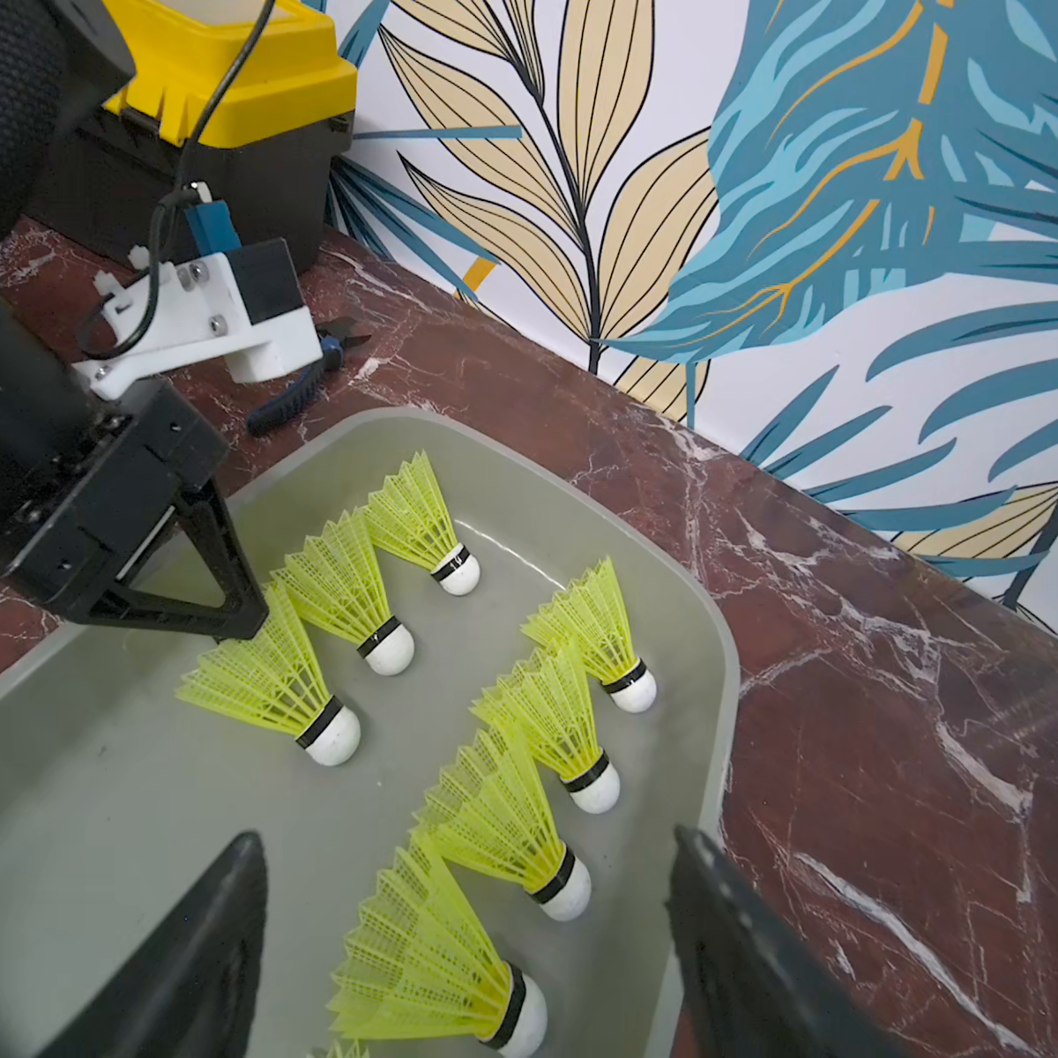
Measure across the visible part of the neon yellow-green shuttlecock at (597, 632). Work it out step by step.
Real size ≈ 7.9 cm
Edge pixels: (563, 591), (653, 699)
Size in pixels = √((653 − 563)² + (699 − 591)²) = 141 px
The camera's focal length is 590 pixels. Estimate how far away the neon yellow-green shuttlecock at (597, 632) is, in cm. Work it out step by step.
Depth = focal length × real size / size in pixels = 590 × 7.9 / 141 = 33.1 cm
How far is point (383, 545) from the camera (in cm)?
34.5
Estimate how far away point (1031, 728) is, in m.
0.436
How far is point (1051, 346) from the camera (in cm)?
44.9
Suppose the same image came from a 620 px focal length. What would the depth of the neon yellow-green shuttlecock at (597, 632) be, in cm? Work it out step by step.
Depth = focal length × real size / size in pixels = 620 × 7.9 / 141 = 34.7 cm
